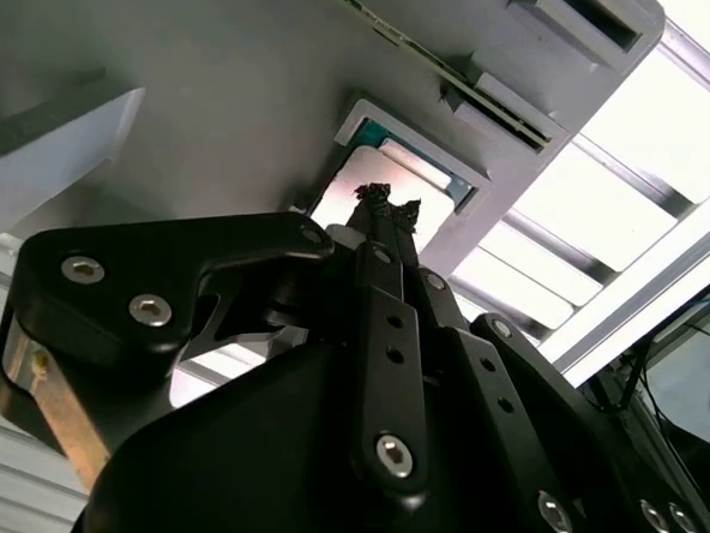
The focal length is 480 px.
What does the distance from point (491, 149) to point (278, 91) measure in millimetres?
80

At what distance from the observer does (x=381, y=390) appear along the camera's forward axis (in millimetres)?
74

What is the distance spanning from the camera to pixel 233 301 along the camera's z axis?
10.4 cm

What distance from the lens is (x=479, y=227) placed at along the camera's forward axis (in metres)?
0.194

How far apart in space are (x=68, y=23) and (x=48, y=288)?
0.136 m

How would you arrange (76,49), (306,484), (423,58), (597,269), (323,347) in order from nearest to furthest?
(306,484) → (323,347) → (423,58) → (76,49) → (597,269)

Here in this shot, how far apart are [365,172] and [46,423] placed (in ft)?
0.397

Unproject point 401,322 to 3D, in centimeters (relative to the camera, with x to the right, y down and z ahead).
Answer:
(0.9, 1.1, 9.5)

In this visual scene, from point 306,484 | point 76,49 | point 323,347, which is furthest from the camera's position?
point 76,49

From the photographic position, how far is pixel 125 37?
15.9 centimetres

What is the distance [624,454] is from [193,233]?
0.307ft

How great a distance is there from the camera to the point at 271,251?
0.102 metres

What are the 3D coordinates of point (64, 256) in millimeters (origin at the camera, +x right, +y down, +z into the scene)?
(-46, -2, 74)

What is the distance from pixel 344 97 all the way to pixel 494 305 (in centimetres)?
11.9

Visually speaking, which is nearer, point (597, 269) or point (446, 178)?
point (446, 178)

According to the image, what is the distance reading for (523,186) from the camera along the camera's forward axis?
184 mm

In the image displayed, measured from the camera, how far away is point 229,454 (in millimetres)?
61

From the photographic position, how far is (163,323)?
73 mm

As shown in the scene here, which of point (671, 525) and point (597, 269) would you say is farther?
point (597, 269)

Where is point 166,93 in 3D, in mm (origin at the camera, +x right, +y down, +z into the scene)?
(-69, -63, 169)

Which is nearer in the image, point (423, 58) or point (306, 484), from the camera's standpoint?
point (306, 484)

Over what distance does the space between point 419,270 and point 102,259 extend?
7.9 centimetres

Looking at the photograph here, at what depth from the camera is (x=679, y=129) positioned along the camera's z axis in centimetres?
17.7
